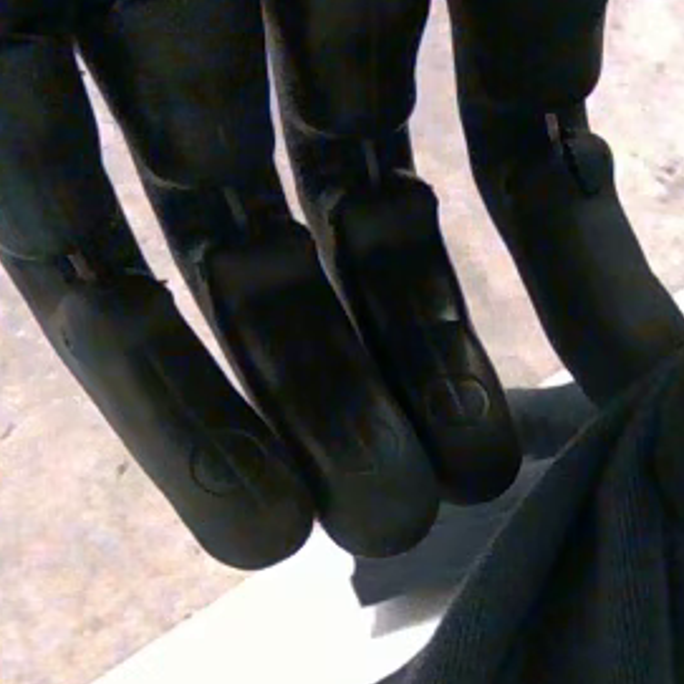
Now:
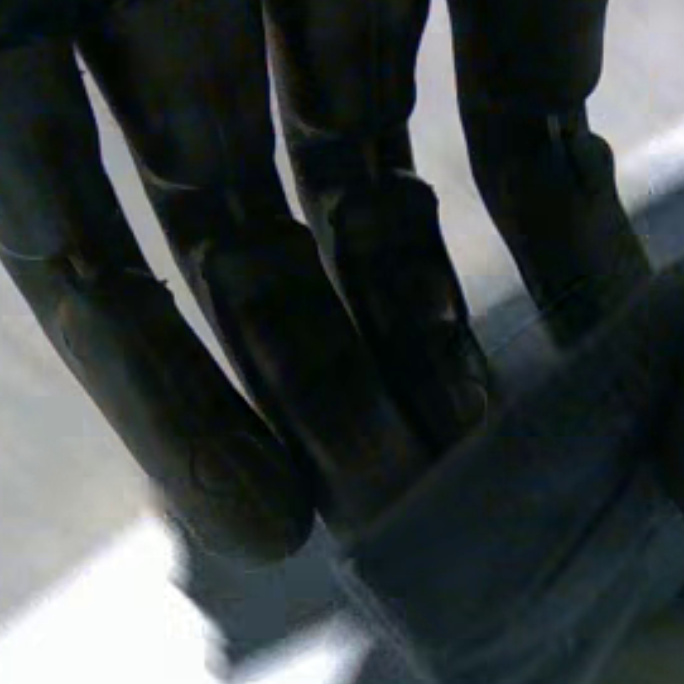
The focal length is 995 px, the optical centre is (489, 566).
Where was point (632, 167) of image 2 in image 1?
out of view
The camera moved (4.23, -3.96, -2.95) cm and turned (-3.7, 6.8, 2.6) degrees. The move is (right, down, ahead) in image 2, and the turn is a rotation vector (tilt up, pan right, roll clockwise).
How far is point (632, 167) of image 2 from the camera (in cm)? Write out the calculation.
Match in image 1: out of view, so can't triangulate
Depth ≈ 74.2 cm
